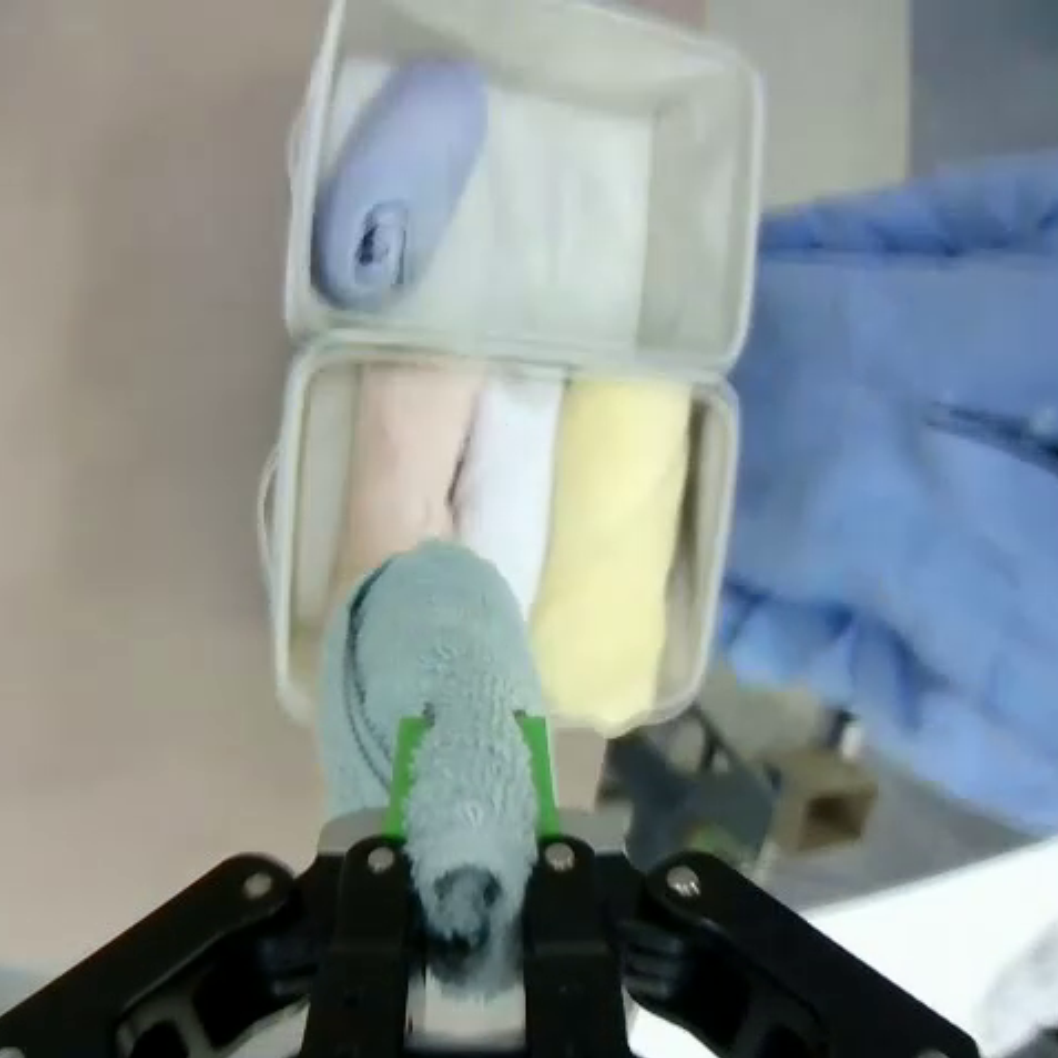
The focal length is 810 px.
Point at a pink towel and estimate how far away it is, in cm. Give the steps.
Pixel: (387, 500)
Endpoints: (350, 476), (451, 491)
Apparent size = sqrt((451 - 350)**2 + (491 - 476)**2) = 102 px
Real size ~ 6.8 cm
Distance = focal length * real size / apparent size = 810 * 6.8 / 102 = 54.0 cm
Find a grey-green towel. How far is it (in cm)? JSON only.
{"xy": [429, 666], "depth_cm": 16.1}
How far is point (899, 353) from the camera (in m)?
0.518
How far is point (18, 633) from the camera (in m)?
0.556
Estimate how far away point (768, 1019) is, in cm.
8.2
